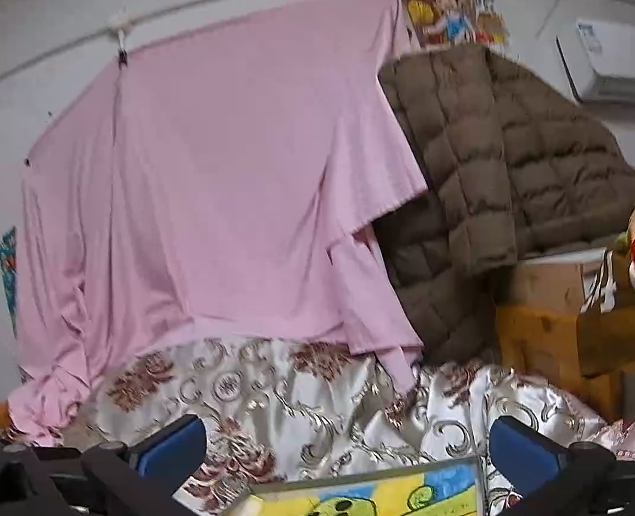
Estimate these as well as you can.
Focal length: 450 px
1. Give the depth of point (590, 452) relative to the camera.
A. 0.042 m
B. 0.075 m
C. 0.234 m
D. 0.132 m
B
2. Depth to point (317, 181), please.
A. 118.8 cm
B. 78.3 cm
A
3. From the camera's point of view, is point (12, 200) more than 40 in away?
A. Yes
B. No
A
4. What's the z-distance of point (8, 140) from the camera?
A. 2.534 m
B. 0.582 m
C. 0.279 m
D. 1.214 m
D
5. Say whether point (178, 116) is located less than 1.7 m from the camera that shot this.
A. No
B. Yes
B
